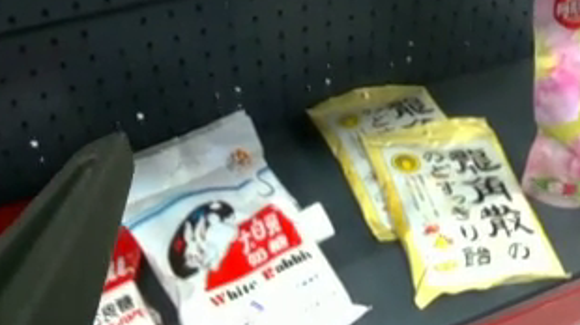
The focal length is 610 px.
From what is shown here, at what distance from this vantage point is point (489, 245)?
0.500 meters

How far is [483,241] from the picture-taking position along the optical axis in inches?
19.72

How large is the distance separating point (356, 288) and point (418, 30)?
290 millimetres

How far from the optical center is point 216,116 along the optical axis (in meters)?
0.619

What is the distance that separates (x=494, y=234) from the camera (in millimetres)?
507

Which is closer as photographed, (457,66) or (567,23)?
(567,23)

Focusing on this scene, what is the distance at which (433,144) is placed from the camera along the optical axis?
0.581 metres

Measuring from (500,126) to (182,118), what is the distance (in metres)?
0.322

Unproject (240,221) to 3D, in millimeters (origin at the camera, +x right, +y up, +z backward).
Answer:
(-39, -48, -499)

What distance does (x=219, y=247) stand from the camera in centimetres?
48.5

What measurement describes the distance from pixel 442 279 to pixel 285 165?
197 millimetres

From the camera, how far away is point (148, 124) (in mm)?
597

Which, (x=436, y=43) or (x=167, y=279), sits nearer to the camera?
(x=167, y=279)

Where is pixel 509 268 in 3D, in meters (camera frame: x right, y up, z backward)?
(0.179, -0.086, -0.490)

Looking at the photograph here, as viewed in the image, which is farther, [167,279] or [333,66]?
[333,66]

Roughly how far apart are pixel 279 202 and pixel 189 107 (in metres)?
0.153

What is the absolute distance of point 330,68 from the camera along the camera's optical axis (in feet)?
2.073

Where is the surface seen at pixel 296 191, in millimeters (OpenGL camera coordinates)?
(7, -28, -579)

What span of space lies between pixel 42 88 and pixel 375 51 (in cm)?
31.8

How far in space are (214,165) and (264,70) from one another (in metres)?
0.120

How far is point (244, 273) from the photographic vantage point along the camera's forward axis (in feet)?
1.558
